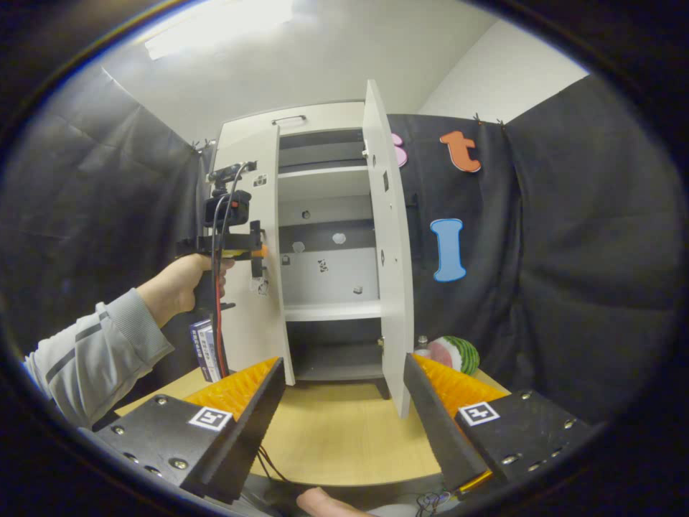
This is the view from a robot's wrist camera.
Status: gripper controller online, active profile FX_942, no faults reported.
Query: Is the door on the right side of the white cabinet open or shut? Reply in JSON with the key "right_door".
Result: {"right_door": "open"}
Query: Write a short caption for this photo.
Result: A gripper faces a white cabinet while a hand holds another device beside it.
Query: Can you see whether the desk seen at column 340, row 431 or the striped melon-like ball seen at column 455, row 353 is farther from the camera?
Result: The striped melon-like ball.
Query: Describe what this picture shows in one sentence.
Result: A wide-angle view past two gripper jaws shows a white cabinet on a light wooden surface, with a person's hand holding a black device at the left and black curtains with colourful letters behind.
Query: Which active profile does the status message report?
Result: FX_942
